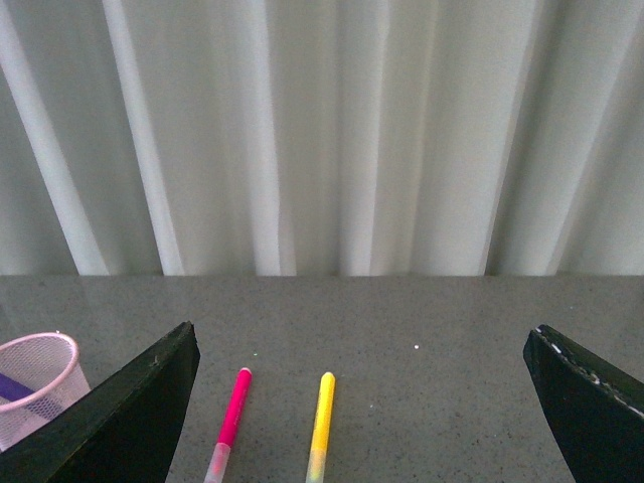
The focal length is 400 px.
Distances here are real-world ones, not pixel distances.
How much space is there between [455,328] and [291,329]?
218 mm

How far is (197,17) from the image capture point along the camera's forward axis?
1.587 ft

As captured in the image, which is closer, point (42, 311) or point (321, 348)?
point (321, 348)

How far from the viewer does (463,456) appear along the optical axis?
37.1 centimetres

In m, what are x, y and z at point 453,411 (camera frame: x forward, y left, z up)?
(0.416, -0.137, -0.172)

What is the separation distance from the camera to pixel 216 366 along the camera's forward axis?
0.475m

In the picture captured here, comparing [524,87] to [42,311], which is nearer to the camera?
[524,87]

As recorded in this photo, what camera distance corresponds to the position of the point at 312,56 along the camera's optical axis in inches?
20.00

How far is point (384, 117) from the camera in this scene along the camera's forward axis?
51.6 cm

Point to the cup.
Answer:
[35,382]

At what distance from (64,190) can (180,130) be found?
19.4 cm

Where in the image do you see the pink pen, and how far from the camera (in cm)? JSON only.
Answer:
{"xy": [230, 419], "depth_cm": 39.8}

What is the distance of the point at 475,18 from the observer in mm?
468

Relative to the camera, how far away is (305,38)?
493 mm

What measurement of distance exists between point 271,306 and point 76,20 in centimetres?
44.2

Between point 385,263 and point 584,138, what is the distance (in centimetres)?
32.1

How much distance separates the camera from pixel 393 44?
18.70 inches

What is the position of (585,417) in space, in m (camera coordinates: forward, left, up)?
(0.079, -0.052, -0.034)

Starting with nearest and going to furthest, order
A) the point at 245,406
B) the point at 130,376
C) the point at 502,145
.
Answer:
1. the point at 130,376
2. the point at 245,406
3. the point at 502,145
